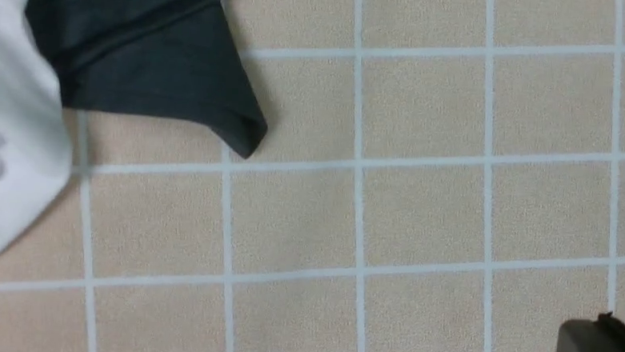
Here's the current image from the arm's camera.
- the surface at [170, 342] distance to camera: 25.8 centimeters.
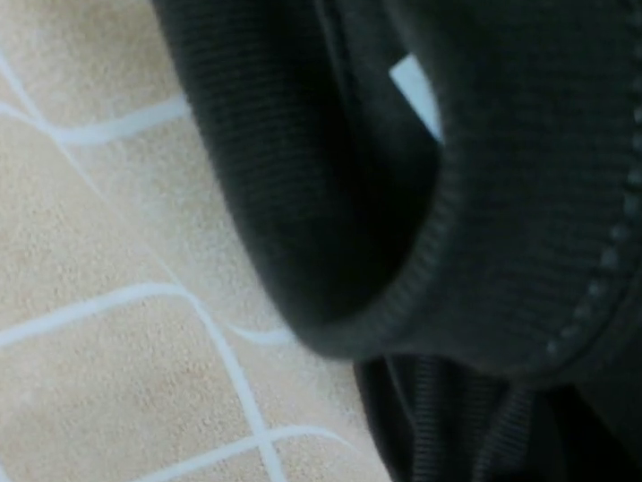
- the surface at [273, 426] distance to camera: 15.6 centimeters.
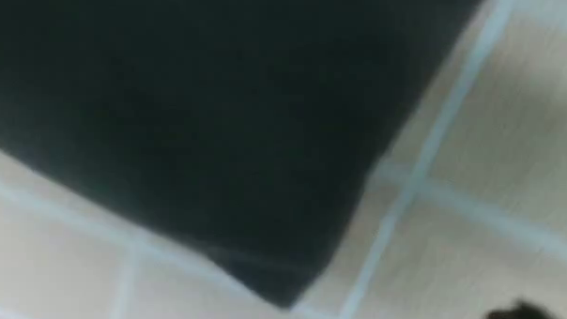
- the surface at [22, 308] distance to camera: 20.3 centimeters.
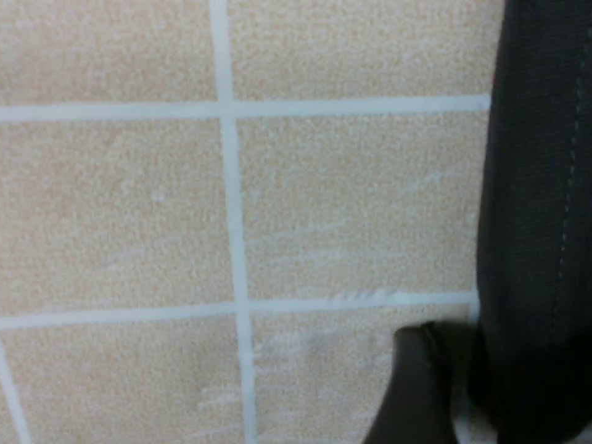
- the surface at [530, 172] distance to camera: 9.8 centimeters.
